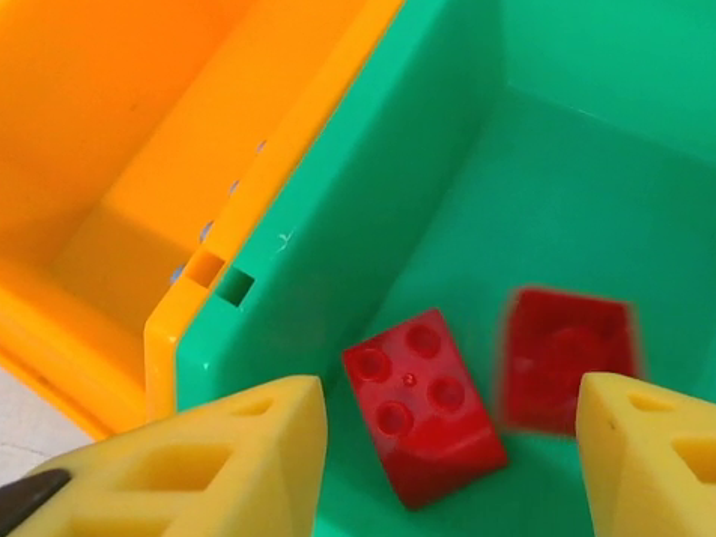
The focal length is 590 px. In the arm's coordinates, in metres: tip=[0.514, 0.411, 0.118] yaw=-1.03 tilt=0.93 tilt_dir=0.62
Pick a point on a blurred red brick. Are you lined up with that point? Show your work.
Blurred red brick: pixel (567, 357)
Spot straight below the gripper: (479, 435)
Offset right in the image ≈ 0.026 m
Offset up in the image ≈ 0.020 m
Image right, in the arm's axes = (cos(yaw), sin(yaw)) = (cos(-1.03), sin(-1.03)) = (0.515, -0.857)
Image up, in the arm's axes = (-sin(yaw), cos(yaw)) = (0.857, 0.515)
Move = offset right × image right + offset up × image up = 0.026 × (0.515, -0.857) + 0.020 × (0.857, 0.515) = (0.031, -0.012) m
Goal = tip + move = (0.514, 0.411) + (0.031, -0.012) = (0.545, 0.399) m
Distance to move = √(0.031² + (-0.012)²) = 0.033 m
Lined up (within 0.02 m)? 0.033 ≥ 0.02, so no
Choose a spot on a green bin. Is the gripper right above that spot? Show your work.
Green bin: pixel (688, 45)
Spot straight below the gripper: (479, 435)
Offset right in the image ≈ 0.063 m
Offset up in the image ≈ 0.094 m
Image right, in the arm's axes = (cos(yaw), sin(yaw)) = (cos(-1.03), sin(-1.03)) = (0.515, -0.857)
Image up, in the arm's axes = (-sin(yaw), cos(yaw)) = (0.857, 0.515)
Move = offset right × image right + offset up × image up = 0.063 × (0.515, -0.857) + 0.094 × (0.857, 0.515) = (0.113, -0.006) m
Goal = tip + move = (0.514, 0.411) + (0.113, -0.006) = (0.627, 0.405) m
Distance to move = √(0.113² + (-0.006)²) = 0.113 m
Lined up (within 0.02 m)? 0.113 ≥ 0.02, so no
